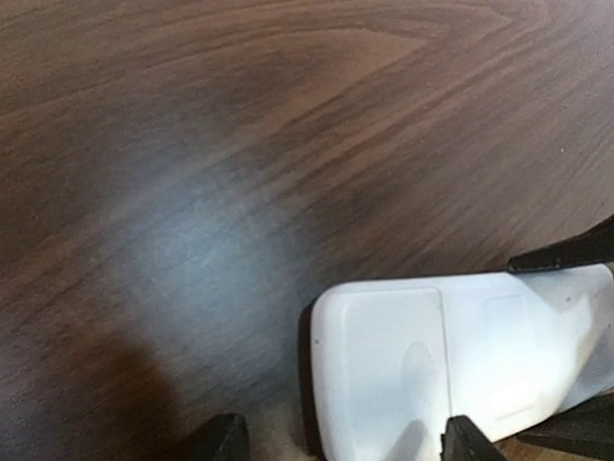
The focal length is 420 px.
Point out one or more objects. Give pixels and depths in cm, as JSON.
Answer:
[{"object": "remote", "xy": [431, 356], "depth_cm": 10.7}]

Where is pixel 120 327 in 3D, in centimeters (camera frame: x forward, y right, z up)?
(9.8, -4.8, -2.5)

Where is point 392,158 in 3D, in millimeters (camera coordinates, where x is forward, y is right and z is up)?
(140, 29, 25)

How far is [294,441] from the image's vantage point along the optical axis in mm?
106

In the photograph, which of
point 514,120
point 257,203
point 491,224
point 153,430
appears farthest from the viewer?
point 514,120

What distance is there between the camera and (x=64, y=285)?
0.095 meters

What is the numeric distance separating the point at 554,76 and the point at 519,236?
0.114 m

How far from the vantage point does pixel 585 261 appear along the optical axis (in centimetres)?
10.6

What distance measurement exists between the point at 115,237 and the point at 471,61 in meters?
0.162

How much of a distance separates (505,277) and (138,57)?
135 millimetres

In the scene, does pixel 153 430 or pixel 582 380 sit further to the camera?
pixel 582 380

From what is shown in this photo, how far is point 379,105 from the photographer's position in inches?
5.66

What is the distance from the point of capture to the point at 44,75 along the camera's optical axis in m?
0.104

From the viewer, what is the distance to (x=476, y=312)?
11.5cm

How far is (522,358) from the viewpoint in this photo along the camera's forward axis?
11.6 cm

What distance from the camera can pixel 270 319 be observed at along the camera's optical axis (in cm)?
11.3

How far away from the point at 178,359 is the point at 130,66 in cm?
8.6

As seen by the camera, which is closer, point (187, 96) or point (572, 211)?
point (187, 96)
